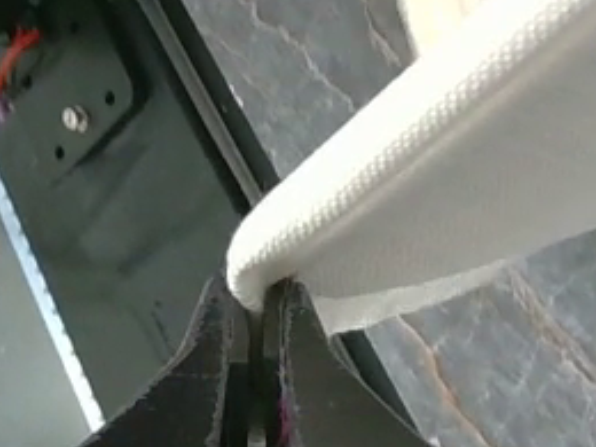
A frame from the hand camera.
- What is the true 3D distance from the surface at 134,92 to the surface at 67,239?
- 8.1 cm.
- What is the true 3D distance from the surface at 322,372 to the surface at 218,170?
- 26.1 cm.
- What is the true 3D distance from the surface at 374,234 to the surface at 315,344?
- 3.6 cm.
- Estimate the camera's range to the surface at 422,351.
- 31.0 cm.
- Let me know the depth of the surface at 315,344.
- 11.3 cm.
